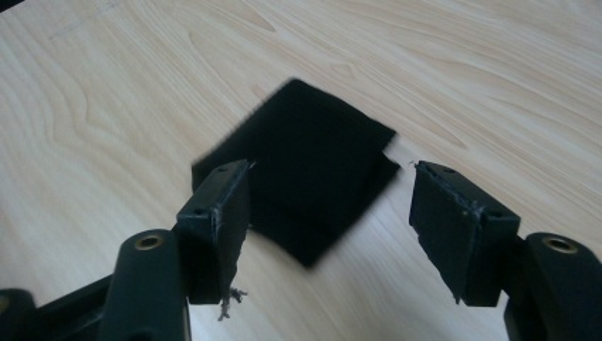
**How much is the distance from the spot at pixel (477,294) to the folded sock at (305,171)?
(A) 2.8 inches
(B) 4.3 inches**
(B)

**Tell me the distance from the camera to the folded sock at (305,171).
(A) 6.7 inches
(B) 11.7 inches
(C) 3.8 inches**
(A)

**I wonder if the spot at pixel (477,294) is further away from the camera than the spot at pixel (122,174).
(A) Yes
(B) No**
(B)

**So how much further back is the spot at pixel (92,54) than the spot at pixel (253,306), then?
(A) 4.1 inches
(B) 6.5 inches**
(A)

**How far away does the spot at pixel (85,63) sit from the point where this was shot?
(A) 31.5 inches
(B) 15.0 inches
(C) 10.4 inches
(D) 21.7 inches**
(C)

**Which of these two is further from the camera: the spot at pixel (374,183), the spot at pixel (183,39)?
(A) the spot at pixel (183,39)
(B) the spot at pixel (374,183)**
(A)

